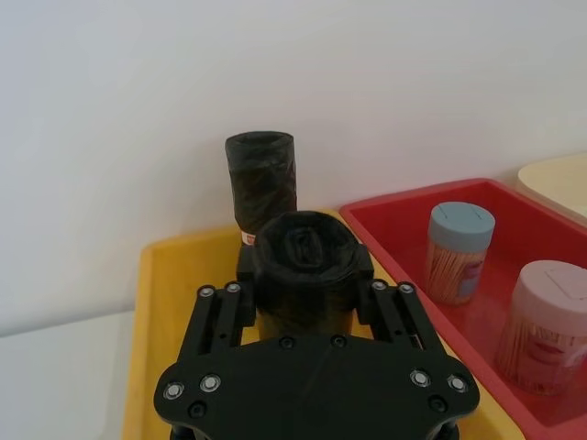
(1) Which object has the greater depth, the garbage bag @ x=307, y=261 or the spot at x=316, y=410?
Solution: The garbage bag @ x=307, y=261.
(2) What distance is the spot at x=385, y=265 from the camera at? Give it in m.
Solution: 0.267 m.
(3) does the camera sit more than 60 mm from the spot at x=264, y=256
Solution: Yes.
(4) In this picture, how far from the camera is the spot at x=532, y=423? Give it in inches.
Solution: 6.3 in.
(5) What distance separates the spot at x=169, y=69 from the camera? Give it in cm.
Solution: 26.8 cm.
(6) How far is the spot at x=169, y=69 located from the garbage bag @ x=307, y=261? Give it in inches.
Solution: 7.8 in.
